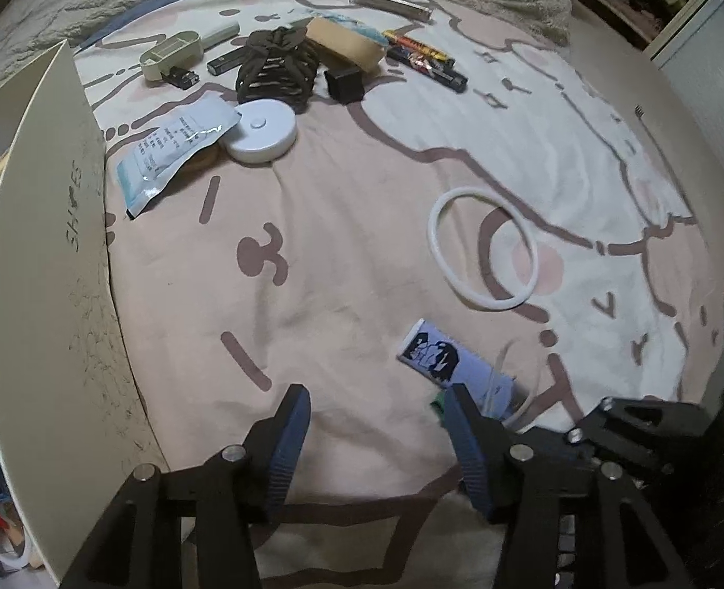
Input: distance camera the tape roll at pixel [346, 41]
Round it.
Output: 8 in
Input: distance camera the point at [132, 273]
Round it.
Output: 6 in
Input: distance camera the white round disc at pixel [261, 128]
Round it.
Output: 7 in
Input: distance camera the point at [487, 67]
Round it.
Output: 10 in
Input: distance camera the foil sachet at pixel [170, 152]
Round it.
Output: 7 in
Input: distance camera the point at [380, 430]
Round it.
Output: 6 in
